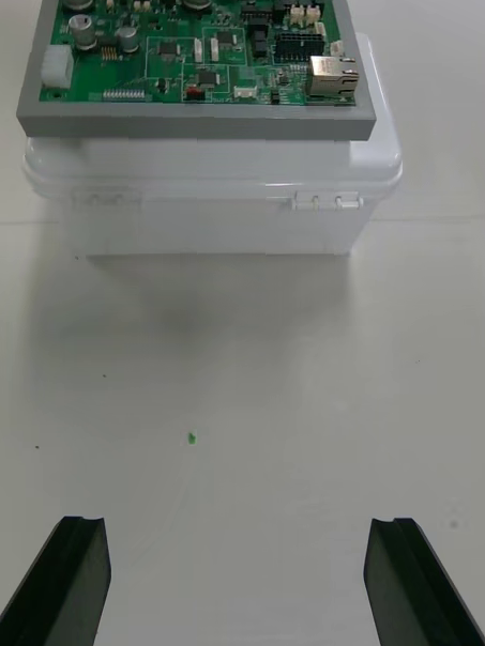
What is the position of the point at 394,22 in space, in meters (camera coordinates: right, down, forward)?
(0.192, -0.380, 0.530)

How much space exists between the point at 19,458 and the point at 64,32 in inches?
10.83

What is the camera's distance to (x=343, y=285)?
1.221ft

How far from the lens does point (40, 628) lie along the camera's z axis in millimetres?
72

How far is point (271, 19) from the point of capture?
0.853 ft

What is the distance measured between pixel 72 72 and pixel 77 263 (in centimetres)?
16.4

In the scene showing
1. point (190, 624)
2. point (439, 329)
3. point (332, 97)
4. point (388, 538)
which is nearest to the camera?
point (388, 538)

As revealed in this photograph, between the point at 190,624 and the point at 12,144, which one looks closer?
the point at 190,624

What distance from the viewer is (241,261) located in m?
0.375

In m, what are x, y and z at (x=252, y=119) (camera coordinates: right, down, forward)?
(0.005, -0.110, 0.227)

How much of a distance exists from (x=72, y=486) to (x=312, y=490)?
0.169m

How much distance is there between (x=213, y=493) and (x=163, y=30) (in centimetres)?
30.0

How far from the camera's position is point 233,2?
266mm

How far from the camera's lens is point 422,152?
0.443 meters

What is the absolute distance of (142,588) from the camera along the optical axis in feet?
0.882

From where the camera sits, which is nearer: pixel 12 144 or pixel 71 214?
pixel 71 214

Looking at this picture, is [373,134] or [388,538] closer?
[388,538]

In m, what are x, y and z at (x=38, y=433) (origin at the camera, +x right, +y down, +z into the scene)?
(-0.148, 0.080, 0.302)

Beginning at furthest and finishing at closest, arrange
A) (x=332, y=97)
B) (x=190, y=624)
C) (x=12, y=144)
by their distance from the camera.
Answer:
(x=12, y=144), (x=190, y=624), (x=332, y=97)

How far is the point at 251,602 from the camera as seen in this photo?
0.270m

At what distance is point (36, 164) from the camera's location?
0.259m

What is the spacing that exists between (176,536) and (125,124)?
0.259m

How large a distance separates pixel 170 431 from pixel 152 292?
0.386 feet
